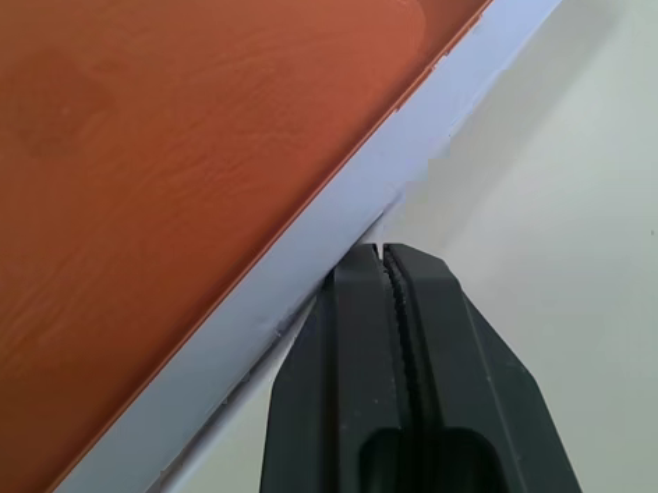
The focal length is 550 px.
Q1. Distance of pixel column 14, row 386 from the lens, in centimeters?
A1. about 8.3cm

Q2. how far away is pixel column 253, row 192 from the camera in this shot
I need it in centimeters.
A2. about 9.4cm

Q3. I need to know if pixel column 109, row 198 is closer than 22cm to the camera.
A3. yes

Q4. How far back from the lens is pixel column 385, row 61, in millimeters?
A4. about 100mm

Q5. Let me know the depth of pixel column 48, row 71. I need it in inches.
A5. about 3.5in

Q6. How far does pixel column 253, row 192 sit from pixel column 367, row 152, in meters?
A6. about 0.021m

